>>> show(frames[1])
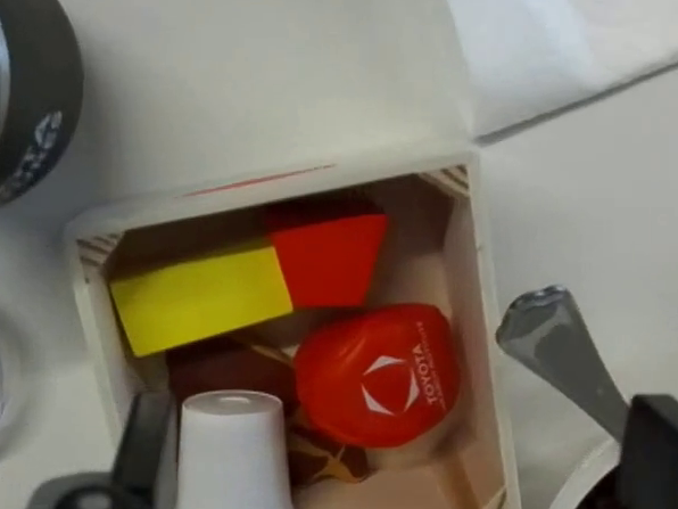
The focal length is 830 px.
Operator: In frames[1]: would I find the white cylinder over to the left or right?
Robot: Left
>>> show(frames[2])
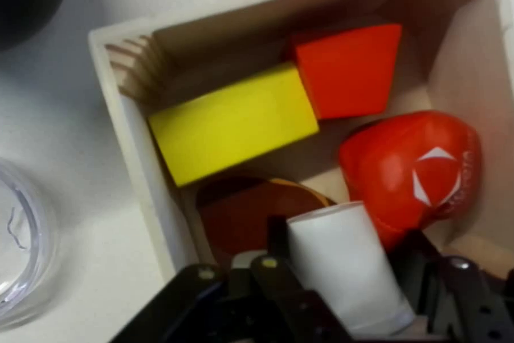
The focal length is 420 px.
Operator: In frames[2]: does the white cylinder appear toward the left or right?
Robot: Right
